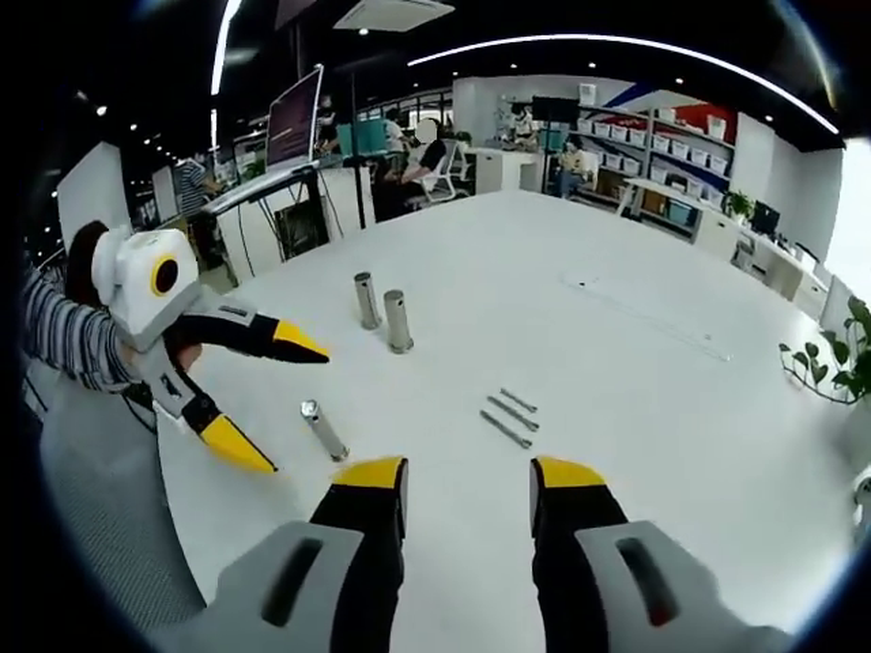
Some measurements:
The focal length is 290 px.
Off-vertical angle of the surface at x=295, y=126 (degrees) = 13 degrees
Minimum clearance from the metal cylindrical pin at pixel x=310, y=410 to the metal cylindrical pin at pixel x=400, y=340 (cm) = 11.7 cm
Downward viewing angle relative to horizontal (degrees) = 38 degrees
